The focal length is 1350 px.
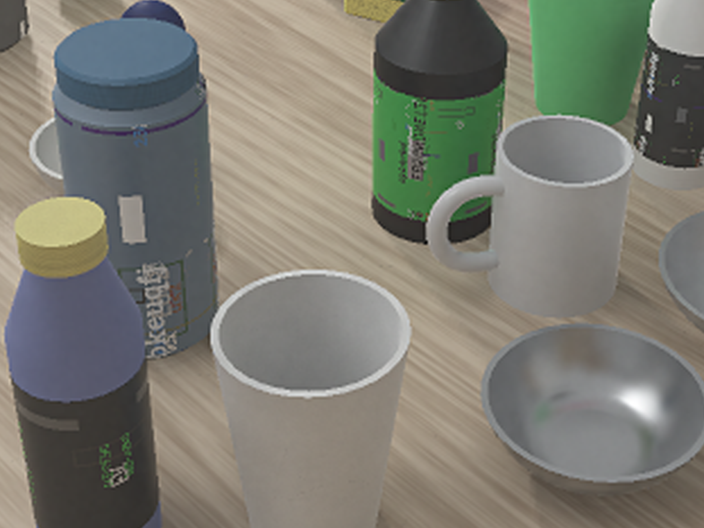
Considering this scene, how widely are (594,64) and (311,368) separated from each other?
31.9 centimetres

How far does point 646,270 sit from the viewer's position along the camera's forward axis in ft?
2.30

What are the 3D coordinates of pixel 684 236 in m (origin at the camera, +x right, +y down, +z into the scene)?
(0.170, -0.014, 0.684)

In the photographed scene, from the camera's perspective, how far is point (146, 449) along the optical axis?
52.6 centimetres

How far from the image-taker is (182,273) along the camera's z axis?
617 millimetres

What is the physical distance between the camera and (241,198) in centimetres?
75.4

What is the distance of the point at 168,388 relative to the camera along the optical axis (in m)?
0.63

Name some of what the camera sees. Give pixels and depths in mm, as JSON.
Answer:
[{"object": "cup", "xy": [589, 26], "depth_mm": 766}]

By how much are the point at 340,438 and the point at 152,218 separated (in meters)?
0.15

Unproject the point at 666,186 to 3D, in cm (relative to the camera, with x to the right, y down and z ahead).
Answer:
(18.0, -4.4, 76.3)

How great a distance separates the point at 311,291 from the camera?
0.54 m

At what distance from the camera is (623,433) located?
0.60m

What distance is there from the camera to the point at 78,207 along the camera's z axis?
48.0cm
